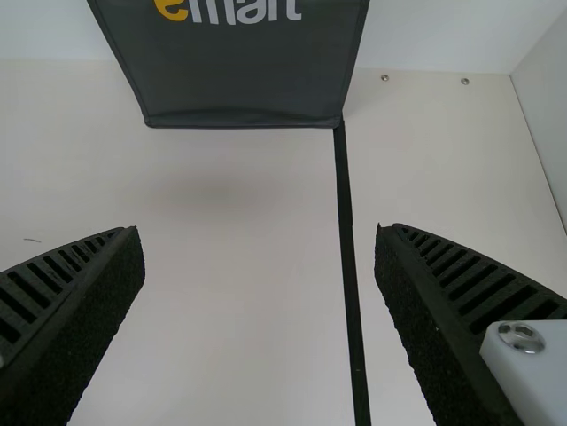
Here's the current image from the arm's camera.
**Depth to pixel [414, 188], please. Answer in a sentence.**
The depth at pixel [414, 188] is 499 millimetres.

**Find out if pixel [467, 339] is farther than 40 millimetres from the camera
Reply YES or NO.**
YES.

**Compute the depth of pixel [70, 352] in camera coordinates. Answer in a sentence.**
The depth at pixel [70, 352] is 74 millimetres.

